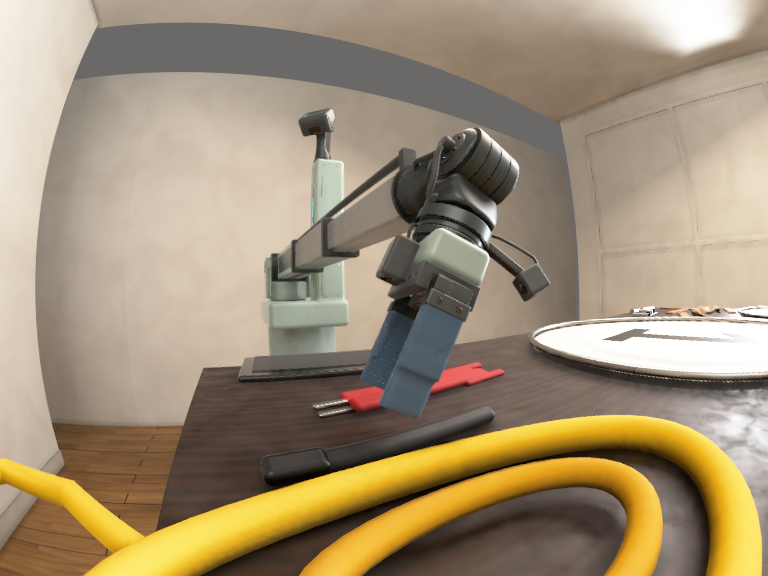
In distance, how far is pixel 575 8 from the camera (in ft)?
4.08

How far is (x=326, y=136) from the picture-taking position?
1.13 metres

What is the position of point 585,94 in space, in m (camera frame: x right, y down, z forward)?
(1.795, -1.723, 2.184)

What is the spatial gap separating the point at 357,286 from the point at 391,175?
95.1cm

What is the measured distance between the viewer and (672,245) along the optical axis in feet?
6.10

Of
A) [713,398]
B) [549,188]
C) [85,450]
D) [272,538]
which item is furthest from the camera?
[549,188]

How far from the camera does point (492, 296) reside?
3.03 meters

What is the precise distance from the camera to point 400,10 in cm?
149.9

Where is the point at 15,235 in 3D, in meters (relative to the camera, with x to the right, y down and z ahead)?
(-1.654, -0.236, 0.782)

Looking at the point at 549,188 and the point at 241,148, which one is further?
the point at 549,188

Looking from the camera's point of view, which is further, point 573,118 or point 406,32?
point 573,118

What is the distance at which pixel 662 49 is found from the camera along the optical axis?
130.3cm

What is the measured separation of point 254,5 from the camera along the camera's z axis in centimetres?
132.6

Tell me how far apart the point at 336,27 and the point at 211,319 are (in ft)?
6.85

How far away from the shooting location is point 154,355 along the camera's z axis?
176.9 cm

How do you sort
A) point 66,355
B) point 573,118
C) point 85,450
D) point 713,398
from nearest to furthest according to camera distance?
point 713,398 < point 85,450 < point 66,355 < point 573,118

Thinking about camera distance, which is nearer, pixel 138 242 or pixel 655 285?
pixel 138 242

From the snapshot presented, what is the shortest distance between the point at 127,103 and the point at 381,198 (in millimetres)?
2550

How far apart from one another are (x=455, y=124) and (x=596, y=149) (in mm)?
1396

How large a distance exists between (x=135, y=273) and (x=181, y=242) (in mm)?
386

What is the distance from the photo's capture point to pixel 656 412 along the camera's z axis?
0.22m

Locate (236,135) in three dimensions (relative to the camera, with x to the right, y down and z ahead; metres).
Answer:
(-1.059, -1.095, 2.021)

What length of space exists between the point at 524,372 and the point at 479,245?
25.4 centimetres
